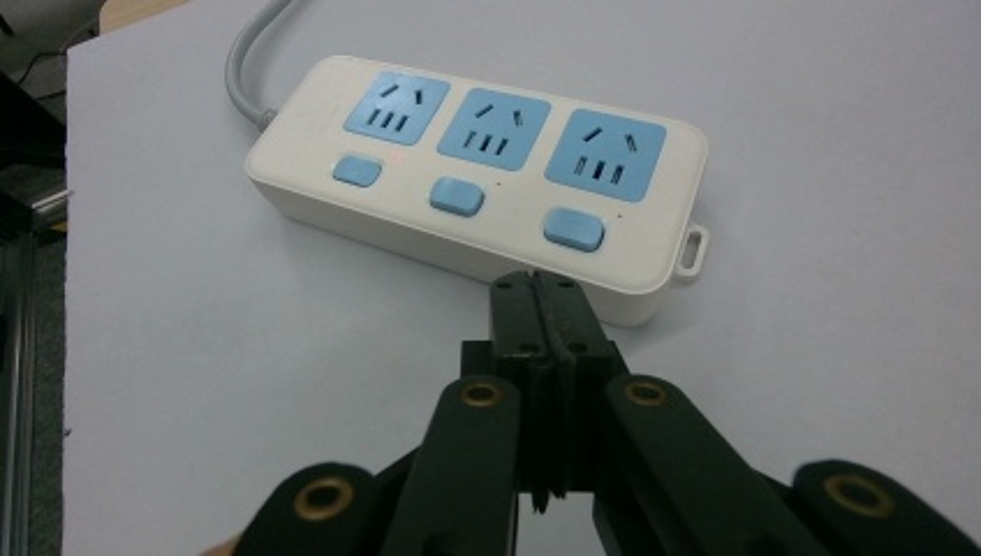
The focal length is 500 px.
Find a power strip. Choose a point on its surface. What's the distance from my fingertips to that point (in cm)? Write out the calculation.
Where the fingertips would meet: at (533, 311), depth: about 11.4 cm
Power strip: at (482, 193), depth: about 17.1 cm
Ahead = object depth - fingertip depth = 17.1 - 11.4 = 5.7 cm
Right of the fingertips: about -1.2 cm
Down from the fingertips: about -3.6 cm
Total distance = sqrt(ahead^2 + right^2 + down^2) = sqrt(5.7^2 + (-1.2)^2 + (-3.6)^2) = 6.8 cm
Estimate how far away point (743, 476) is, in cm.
5.6
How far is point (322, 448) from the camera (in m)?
0.171
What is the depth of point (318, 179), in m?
0.187
